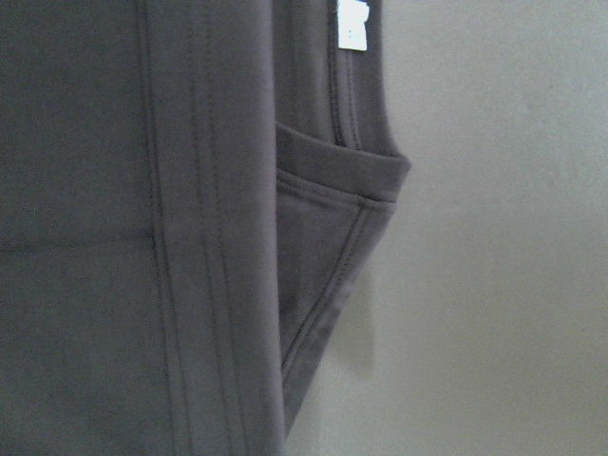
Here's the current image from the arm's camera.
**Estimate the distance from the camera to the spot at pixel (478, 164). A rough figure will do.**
It's roughly 196 mm from the lens.

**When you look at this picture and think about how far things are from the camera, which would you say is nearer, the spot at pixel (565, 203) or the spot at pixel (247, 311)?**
The spot at pixel (247, 311) sits closer.

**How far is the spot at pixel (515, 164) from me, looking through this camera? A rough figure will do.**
Its depth is about 201 mm.

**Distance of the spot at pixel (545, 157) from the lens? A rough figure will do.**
204 mm, roughly.

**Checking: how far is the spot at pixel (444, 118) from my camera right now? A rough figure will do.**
The camera is 190 mm from the spot at pixel (444, 118).

